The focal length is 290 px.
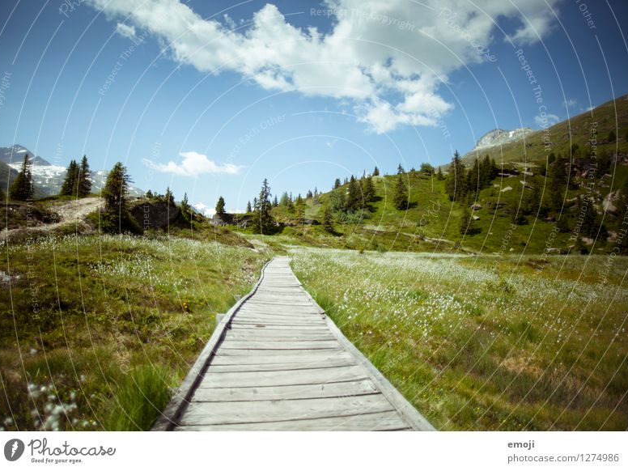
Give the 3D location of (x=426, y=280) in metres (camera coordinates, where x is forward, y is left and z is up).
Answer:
(14.36, -5.65, -2.26)

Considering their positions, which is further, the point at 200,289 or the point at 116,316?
the point at 200,289

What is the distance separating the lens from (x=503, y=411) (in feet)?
15.3

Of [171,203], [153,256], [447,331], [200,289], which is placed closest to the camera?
[447,331]

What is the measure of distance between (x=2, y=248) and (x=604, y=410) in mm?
16716

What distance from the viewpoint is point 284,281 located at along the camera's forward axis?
1324 centimetres

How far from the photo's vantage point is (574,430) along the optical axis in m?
4.46

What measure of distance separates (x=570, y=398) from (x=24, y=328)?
1022 cm

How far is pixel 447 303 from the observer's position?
8.66 meters

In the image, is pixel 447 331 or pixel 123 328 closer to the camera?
pixel 123 328

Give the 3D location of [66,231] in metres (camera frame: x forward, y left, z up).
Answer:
(15.91, 13.87, 0.19)

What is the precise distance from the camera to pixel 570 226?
79.0 meters

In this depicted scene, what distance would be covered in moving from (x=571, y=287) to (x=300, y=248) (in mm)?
34146

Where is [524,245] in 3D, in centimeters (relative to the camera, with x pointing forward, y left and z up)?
(6692, -4885, -240)

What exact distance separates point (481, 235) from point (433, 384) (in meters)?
82.4

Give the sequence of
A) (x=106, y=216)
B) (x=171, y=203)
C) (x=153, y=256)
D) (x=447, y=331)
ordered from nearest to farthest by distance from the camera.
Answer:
(x=447, y=331), (x=153, y=256), (x=106, y=216), (x=171, y=203)

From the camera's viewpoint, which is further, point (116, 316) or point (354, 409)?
point (116, 316)

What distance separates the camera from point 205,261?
15370 mm

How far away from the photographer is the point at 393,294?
9.99m

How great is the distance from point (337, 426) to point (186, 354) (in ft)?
10.8

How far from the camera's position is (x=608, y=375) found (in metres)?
5.93

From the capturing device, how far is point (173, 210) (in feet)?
97.7

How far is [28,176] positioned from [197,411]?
7838 millimetres
